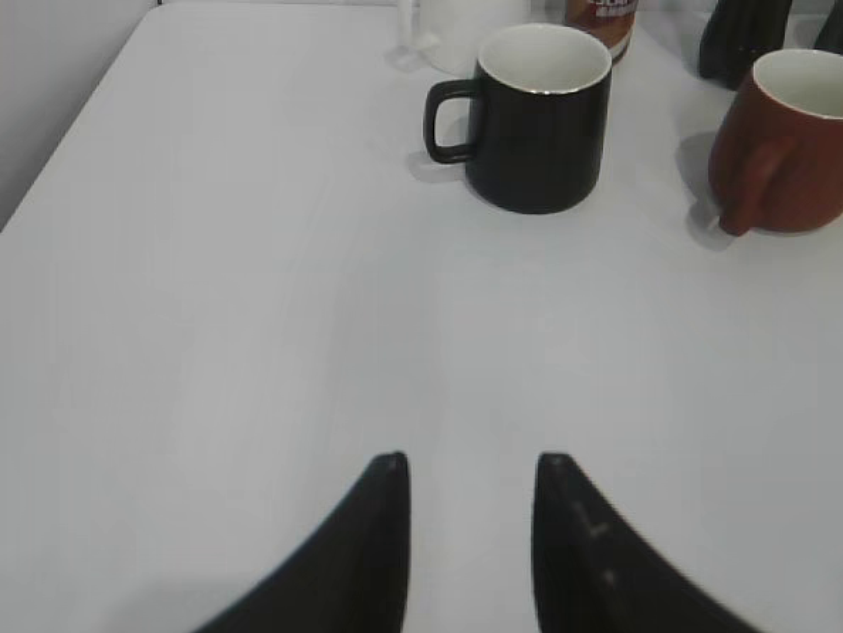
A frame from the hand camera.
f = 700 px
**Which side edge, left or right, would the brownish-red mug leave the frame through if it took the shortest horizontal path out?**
right

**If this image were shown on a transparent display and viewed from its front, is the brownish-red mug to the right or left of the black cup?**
right

